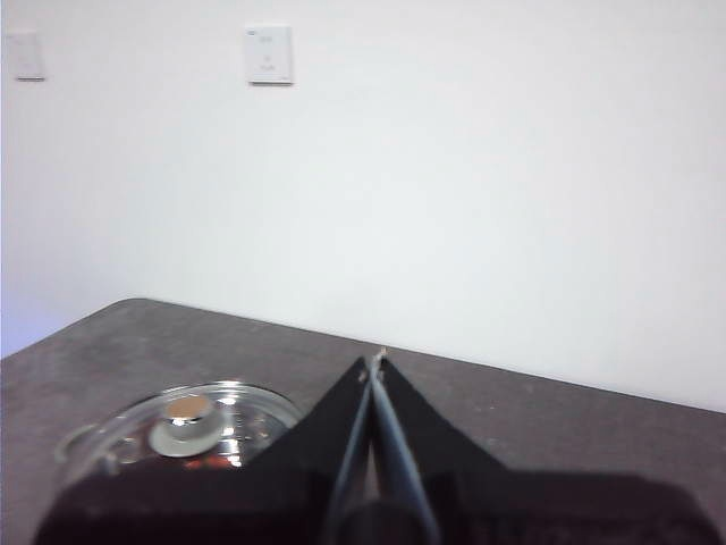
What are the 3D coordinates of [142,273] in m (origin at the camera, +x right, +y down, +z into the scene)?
(-0.507, 0.005, 1.135)

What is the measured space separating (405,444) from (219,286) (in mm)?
1039

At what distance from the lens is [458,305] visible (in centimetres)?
89.3

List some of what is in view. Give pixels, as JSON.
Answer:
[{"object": "pumpkin", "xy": [205, 463]}]

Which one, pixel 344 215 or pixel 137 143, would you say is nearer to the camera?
pixel 344 215

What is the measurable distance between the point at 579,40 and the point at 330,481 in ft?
2.49

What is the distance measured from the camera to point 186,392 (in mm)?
601

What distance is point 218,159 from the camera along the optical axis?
963mm

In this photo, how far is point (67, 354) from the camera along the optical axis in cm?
92.0

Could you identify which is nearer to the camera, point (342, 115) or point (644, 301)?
point (644, 301)

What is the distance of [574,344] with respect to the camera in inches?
33.16

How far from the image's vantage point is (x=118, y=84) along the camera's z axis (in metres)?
0.98

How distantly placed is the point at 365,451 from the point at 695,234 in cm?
76.5

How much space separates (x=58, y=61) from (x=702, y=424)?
51.24 inches

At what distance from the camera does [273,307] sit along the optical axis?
104.1cm

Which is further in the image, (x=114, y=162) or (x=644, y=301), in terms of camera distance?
(x=114, y=162)

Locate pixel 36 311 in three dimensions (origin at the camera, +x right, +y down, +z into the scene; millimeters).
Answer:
(-851, 104, 1304)

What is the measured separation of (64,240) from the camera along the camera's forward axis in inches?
46.49
